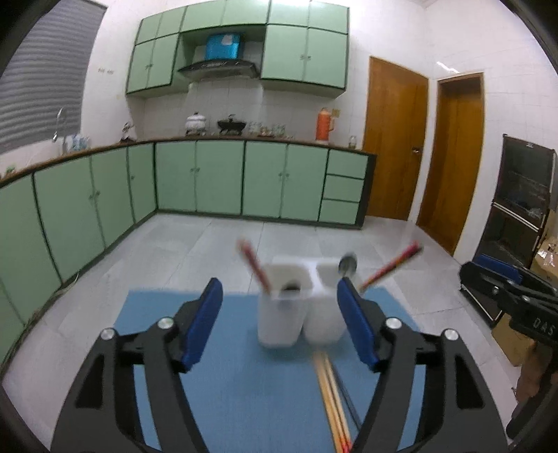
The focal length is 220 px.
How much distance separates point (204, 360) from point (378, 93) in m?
2.883

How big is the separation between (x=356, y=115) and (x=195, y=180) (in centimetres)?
196.4

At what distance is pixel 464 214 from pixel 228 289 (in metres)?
2.473

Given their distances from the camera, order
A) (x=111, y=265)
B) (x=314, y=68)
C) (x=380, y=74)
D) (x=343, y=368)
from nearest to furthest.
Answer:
(x=343, y=368), (x=111, y=265), (x=314, y=68), (x=380, y=74)

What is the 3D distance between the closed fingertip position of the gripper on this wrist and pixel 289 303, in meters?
0.135

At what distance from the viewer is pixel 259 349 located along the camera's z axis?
0.302 metres

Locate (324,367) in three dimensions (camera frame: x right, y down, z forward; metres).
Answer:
(0.068, 0.212, 0.276)

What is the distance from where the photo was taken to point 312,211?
6.818 ft

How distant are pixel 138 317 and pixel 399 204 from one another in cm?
304.3

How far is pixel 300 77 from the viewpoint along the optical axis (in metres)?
1.632

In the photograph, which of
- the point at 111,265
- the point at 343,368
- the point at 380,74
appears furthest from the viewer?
the point at 380,74

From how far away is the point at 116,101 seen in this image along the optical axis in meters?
1.519

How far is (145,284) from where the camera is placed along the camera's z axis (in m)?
1.085

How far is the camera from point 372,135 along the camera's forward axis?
7.434ft

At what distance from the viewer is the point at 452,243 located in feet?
6.335

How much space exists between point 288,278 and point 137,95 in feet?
9.317

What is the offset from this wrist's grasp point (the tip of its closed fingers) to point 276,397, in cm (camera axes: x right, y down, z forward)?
(-0.6, 19.4, 9.6)

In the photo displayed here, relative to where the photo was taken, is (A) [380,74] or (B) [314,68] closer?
(B) [314,68]

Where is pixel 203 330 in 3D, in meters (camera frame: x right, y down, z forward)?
(-0.032, 0.042, 0.078)

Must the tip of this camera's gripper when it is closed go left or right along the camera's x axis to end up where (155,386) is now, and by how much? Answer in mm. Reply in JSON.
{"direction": "left", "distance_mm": 35}

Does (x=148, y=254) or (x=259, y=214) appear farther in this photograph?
(x=259, y=214)

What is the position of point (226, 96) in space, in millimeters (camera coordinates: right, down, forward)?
(-622, -1546, 2102)

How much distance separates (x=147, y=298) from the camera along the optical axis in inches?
14.15

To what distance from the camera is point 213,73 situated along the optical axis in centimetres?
176.7

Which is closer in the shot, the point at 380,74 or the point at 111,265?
the point at 111,265

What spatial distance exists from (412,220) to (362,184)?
4.336 feet

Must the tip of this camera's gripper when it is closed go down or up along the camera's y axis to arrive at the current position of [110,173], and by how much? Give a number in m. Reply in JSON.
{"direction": "up", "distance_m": 0.465}
